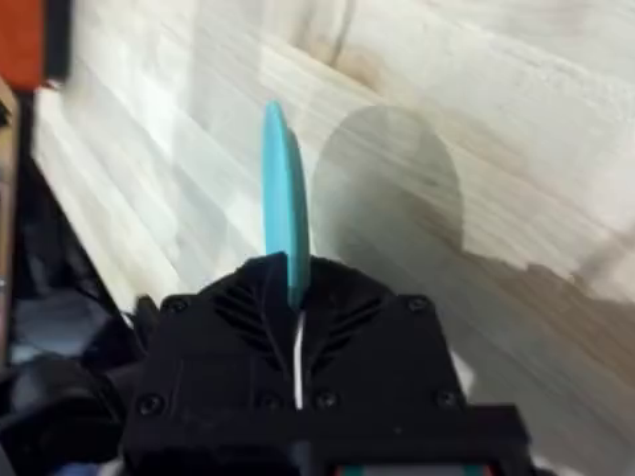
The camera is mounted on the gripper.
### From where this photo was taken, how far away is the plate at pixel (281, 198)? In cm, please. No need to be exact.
The plate at pixel (281, 198) sits about 18 cm away.

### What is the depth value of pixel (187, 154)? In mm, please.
Looks like 404 mm.

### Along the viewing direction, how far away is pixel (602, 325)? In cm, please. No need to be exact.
Roughly 19 cm.

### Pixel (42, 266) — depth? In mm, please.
Roughly 2256 mm.

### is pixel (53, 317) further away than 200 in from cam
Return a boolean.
false

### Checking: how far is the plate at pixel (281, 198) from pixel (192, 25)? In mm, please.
About 264 mm, straight-line.

